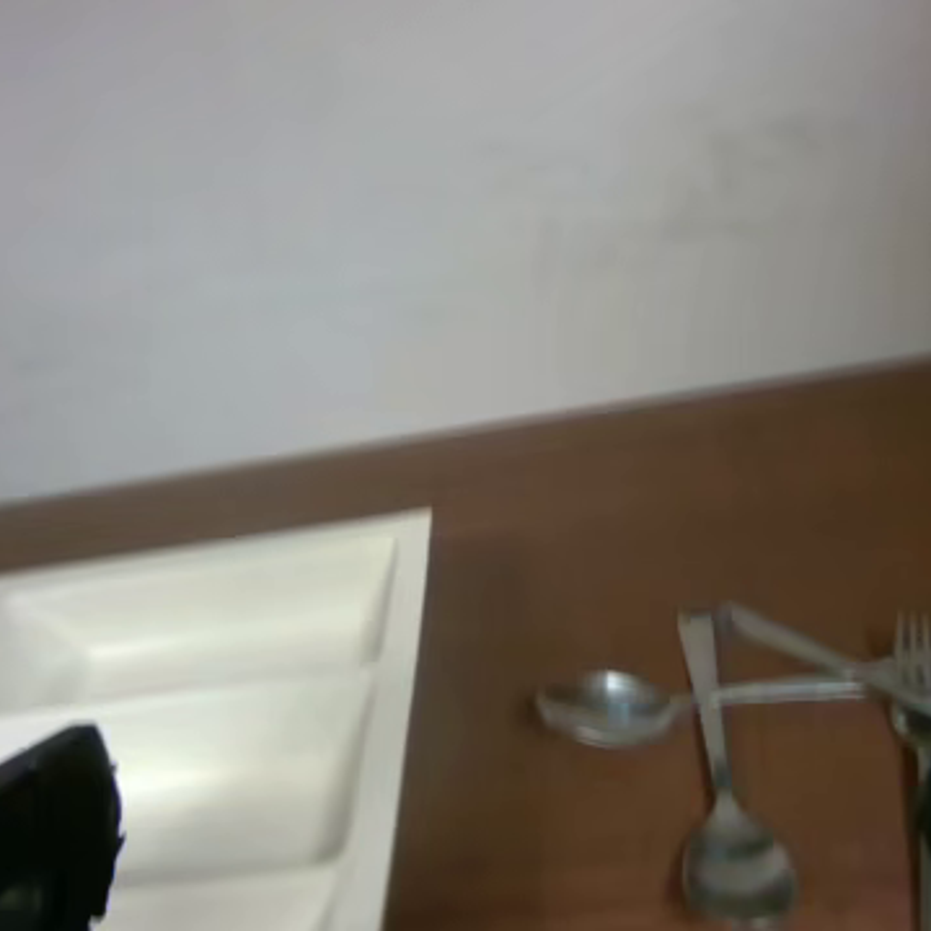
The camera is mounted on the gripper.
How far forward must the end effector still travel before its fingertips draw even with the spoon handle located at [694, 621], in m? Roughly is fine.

0.29

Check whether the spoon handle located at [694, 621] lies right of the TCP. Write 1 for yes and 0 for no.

1

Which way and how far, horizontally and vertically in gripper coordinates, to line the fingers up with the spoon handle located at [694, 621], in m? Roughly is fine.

0.09 right, 0.19 down

